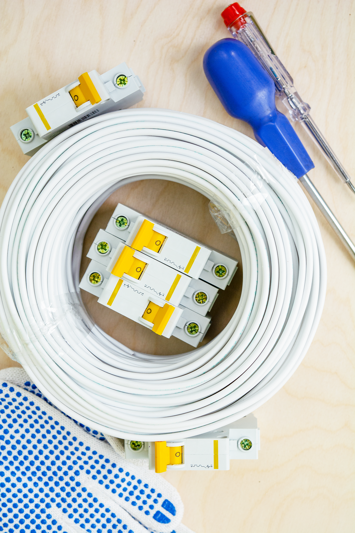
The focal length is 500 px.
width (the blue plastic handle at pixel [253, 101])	3.1cm
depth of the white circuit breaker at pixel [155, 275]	30.7cm
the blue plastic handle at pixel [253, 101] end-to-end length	9.8cm
